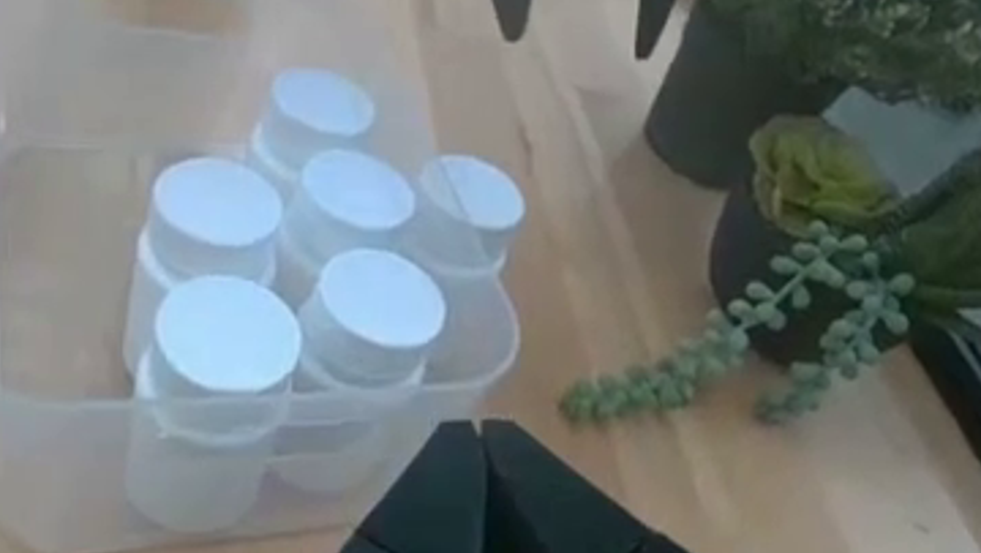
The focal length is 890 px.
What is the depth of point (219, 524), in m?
0.241
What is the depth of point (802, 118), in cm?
38.1
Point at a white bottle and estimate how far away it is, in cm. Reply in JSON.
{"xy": [211, 227], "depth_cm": 23.4}
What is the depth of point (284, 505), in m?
0.244
